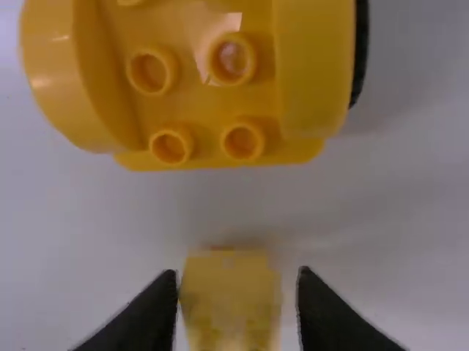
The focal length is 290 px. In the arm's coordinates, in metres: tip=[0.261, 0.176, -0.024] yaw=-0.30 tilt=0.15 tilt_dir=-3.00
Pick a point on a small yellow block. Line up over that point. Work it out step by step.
Small yellow block: at (231, 300)
Where the gripper would land: (237, 284)
Gap right in the image ~ -0.001 m
Gap up in the image ~ 0.005 m (as if seen from straight overhead; perspective puts the point's pixel below the landing spot)
Image right, in the arm's axes = (cos(yaw), sin(yaw)) = (cos(-0.30), sin(-0.30)) = (0.955, -0.296)
Image up, in the arm's axes = (-sin(yaw), cos(yaw)) = (0.296, 0.955)
Move = gap right * image right + gap up * image up = -0.001 * (0.955, -0.296) + 0.005 * (0.296, 0.955) = (0.001, 0.005) m
New position = tip + move = (0.261, 0.176) + (0.001, 0.005) = (0.262, 0.181) m
Distance to move = sqrt(0.001**2 + 0.005**2) = 0.005 m
Lined up already (within 0.02 m)? 0.005 < 0.02, so yes
